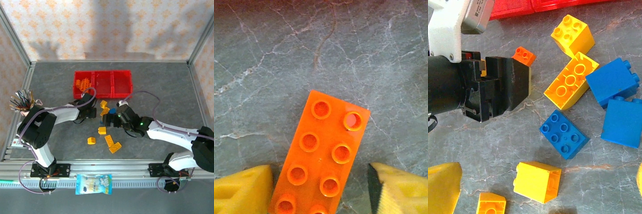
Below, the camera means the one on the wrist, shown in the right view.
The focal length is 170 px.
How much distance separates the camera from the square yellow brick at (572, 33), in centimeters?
About 18.8 cm from the camera.
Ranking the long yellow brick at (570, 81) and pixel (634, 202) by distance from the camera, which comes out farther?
The long yellow brick at (570, 81) is deeper.
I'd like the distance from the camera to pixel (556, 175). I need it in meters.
Around 0.190 m.
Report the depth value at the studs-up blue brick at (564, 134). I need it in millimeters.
Roughly 187 mm.
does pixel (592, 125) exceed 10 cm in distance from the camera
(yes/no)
yes
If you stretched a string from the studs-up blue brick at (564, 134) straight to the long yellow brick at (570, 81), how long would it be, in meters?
The distance is about 0.062 m.
